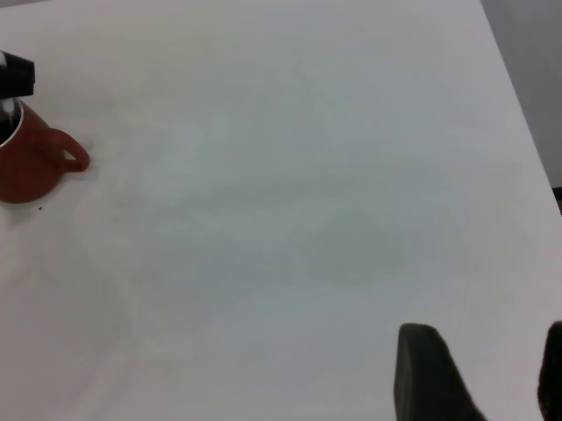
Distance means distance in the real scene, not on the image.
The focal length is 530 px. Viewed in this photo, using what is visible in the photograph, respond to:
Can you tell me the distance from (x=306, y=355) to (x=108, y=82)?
408 mm

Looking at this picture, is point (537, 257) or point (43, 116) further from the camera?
point (43, 116)

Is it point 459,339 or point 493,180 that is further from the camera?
point 493,180

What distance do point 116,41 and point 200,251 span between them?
32.5 centimetres

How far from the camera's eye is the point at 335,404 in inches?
17.83

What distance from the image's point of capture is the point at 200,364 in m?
0.480

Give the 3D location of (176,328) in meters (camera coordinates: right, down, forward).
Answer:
(-0.093, 0.106, 0.498)

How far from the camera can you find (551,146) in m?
1.001

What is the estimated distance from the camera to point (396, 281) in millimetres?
501

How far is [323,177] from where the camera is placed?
562mm

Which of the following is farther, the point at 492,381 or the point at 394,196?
the point at 394,196

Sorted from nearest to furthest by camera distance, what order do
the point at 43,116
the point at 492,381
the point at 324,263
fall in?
1. the point at 492,381
2. the point at 324,263
3. the point at 43,116

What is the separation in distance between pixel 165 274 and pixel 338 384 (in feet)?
0.641

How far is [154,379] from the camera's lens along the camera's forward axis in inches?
18.78

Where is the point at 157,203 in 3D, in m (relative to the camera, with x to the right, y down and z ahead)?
(-0.125, -0.013, 0.565)

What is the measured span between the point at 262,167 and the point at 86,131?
21.4 centimetres

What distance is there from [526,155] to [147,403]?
1.443 feet

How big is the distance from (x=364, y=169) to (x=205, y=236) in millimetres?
180

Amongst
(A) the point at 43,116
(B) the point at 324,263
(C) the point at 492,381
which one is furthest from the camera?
(A) the point at 43,116

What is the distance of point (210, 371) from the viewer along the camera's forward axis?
0.476m

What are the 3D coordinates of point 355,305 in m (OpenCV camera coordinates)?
(0.073, 0.084, 0.493)

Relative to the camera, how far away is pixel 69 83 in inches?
25.89

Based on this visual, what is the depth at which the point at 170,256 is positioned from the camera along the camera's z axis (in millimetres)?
534
